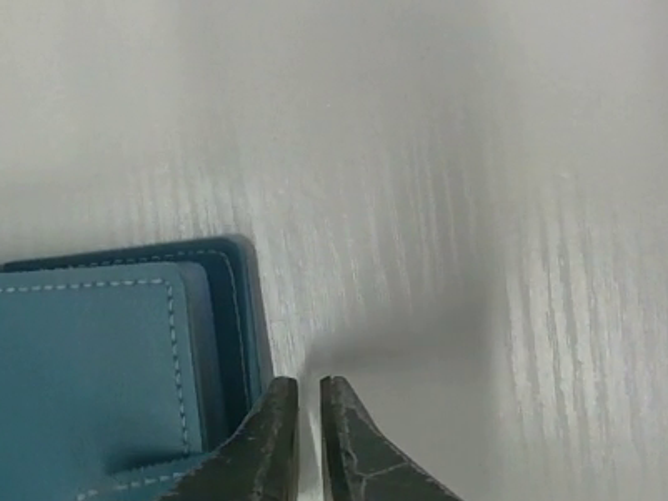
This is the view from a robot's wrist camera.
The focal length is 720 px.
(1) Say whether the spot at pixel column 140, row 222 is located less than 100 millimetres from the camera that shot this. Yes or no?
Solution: no
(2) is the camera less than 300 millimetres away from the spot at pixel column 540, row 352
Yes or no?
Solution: yes
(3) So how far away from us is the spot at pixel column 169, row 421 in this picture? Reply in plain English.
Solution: I'd estimate 142 millimetres.
